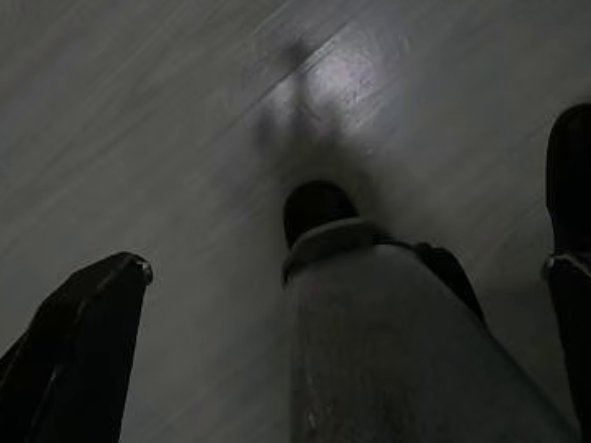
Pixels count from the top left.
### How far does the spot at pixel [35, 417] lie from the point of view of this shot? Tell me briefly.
The depth of the spot at pixel [35, 417] is 0.071 m.

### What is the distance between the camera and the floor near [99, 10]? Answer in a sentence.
The z-distance from the camera to the floor near [99, 10] is 0.582 m.

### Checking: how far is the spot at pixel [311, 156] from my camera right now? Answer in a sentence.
The camera is separated from the spot at pixel [311, 156] by 0.600 m.

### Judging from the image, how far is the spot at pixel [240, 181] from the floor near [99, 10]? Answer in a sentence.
In the real scene, the spot at pixel [240, 181] and the floor near [99, 10] are separated by 0.193 m, point to point.

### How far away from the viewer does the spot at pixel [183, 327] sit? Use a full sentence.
The distance between the camera and the spot at pixel [183, 327] comes out to 0.627 m.

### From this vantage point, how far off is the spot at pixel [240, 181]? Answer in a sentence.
Relative to the camera, the spot at pixel [240, 181] sits at a depth of 0.605 m.

